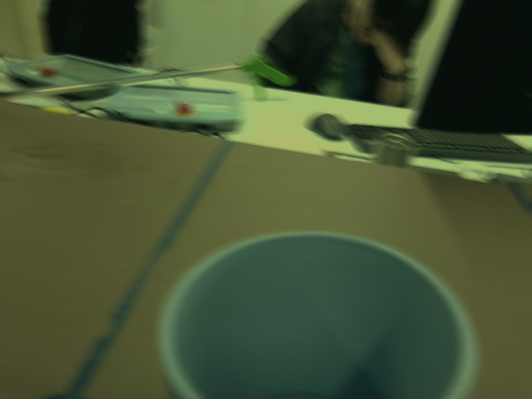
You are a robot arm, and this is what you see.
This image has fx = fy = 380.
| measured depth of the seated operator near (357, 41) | 51 in |
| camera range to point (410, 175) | 21 in |
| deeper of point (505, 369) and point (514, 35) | Point (514, 35) |
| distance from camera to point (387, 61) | 47 in |
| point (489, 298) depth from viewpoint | 13 in |
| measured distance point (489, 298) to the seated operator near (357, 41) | 45 in |
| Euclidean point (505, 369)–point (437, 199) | 10 in |
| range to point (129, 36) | 59 in |
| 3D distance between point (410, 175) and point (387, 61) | 31 in |
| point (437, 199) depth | 19 in |
